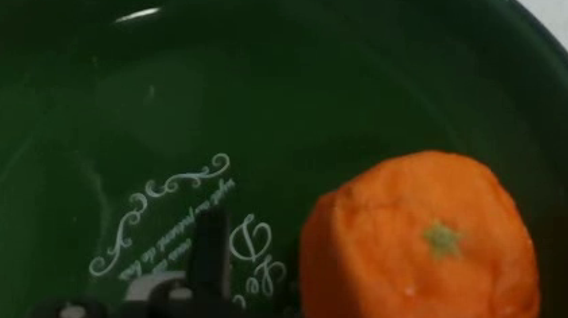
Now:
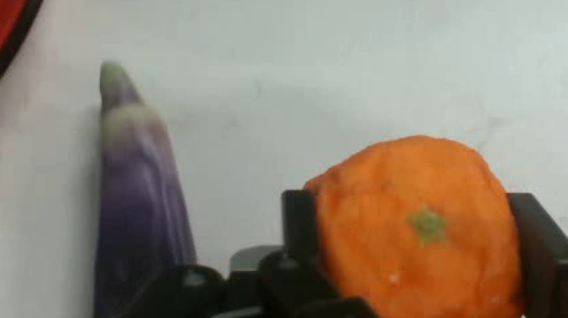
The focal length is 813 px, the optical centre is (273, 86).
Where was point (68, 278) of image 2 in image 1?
out of view
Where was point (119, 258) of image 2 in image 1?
out of view
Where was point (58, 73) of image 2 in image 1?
out of view
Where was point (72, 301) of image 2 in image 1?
out of view
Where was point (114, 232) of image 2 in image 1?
out of view
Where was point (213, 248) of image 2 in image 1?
out of view
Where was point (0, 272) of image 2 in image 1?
out of view
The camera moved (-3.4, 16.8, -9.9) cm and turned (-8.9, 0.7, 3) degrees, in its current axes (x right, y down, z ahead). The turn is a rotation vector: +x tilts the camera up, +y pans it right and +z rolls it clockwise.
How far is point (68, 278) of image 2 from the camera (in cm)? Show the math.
Match in image 1: out of view, so can't triangulate
Estimated depth: about 26.3 cm
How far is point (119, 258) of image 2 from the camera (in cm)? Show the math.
Match in image 1: out of view, so can't triangulate
Estimated depth: about 22.4 cm
